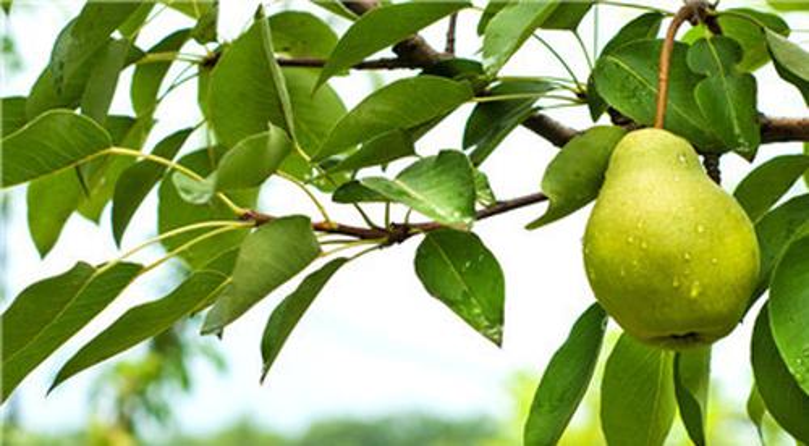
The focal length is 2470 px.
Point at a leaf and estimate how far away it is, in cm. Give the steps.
Pixel: (143, 323)
Edges: (49, 390), (224, 275)
Apparent span = √((224 - 49)² + (390 - 275)²) = 209 px
Actual span ≈ 8.7 cm
Distance from the camera = focal length × actual span / apparent span = 2470 × 8.7 / 209 = 102.8 cm
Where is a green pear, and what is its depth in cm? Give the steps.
Pixel: (669, 244)
Edges: (635, 131), (698, 345)
Apparent span = √((698 - 635)² + (345 - 131)²) = 223 px
Actual span ≈ 8.2 cm
Distance from the camera = focal length × actual span / apparent span = 2470 × 8.2 / 223 = 90.8 cm
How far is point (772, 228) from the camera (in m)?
1.004
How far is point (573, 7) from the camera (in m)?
1.073
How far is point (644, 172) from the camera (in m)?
0.925
